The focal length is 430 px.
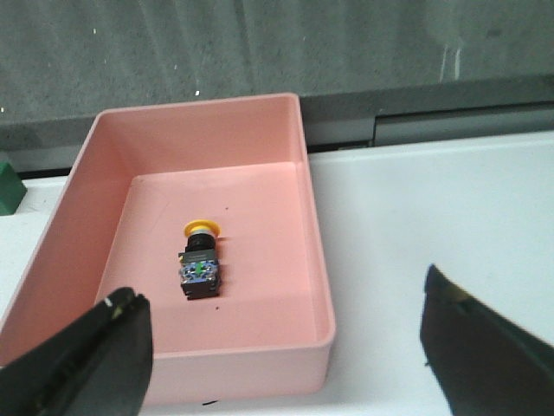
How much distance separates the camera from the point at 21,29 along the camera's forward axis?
735 mm

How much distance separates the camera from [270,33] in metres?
0.653

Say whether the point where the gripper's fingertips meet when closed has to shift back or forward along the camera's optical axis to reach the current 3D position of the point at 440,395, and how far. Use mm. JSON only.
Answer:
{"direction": "forward", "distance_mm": 232}

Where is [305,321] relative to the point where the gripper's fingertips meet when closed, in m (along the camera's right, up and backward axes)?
(0.026, -0.085, -0.285)

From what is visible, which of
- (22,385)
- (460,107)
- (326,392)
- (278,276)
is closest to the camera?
(22,385)

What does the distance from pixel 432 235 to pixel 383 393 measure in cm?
18.4

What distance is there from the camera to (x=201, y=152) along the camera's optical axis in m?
0.549

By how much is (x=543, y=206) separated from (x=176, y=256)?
0.413 metres

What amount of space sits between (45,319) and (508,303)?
1.353ft

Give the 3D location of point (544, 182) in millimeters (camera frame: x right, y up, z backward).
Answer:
(319, 18, -506)

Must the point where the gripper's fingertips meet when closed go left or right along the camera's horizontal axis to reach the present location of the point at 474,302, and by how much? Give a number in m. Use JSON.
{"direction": "right", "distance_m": 0.042}

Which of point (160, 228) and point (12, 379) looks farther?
point (160, 228)

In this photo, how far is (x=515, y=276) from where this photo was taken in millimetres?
421

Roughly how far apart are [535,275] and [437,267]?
0.297ft

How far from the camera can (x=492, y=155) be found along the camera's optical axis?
547 millimetres

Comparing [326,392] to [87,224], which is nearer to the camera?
[326,392]

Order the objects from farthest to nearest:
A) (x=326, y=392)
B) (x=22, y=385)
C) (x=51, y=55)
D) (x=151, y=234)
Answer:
(x=51, y=55) → (x=151, y=234) → (x=326, y=392) → (x=22, y=385)

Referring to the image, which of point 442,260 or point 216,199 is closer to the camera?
point 442,260

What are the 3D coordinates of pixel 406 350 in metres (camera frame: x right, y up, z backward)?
(0.116, -0.134, -0.377)

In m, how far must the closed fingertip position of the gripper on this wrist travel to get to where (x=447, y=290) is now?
0.042

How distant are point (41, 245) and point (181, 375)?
0.169 m

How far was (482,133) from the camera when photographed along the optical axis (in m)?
0.580

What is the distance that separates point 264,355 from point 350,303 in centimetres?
15.3

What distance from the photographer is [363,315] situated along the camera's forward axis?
0.405 metres

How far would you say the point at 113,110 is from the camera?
20.09 inches

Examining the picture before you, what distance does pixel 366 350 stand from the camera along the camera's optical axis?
0.380 m

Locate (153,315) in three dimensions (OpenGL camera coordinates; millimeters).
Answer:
(-118, -115, -420)
